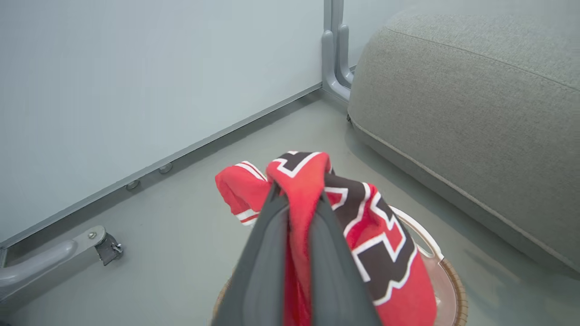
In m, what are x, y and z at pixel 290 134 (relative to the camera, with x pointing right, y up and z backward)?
(-0.007, 0.120, -0.718)

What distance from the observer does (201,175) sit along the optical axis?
63.8cm

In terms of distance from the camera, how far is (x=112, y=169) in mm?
508

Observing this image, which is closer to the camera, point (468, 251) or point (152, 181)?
point (468, 251)

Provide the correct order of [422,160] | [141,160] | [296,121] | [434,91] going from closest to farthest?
[434,91] < [422,160] < [141,160] < [296,121]

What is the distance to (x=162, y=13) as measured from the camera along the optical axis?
40.0 cm

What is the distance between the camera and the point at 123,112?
45.4cm

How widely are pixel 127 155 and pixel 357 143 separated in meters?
0.611

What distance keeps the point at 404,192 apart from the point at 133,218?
0.701 meters

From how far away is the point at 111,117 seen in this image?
446mm

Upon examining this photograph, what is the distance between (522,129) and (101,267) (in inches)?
32.89

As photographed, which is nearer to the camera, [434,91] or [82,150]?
[434,91]

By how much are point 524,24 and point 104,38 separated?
68.6 cm

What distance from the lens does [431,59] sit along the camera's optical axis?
34.9 centimetres

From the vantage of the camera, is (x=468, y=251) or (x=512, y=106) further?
(x=468, y=251)

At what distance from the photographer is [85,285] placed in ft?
1.513

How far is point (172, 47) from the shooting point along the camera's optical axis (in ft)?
1.451

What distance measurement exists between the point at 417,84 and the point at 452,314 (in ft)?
1.146

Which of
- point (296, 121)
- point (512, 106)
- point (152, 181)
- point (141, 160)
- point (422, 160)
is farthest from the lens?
point (296, 121)

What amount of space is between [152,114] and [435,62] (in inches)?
22.57

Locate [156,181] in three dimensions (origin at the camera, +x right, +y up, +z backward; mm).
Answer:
(-401, -33, -635)

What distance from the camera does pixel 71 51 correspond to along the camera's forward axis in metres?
0.353

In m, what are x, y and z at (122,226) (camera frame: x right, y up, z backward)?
(-0.444, -0.145, -0.551)
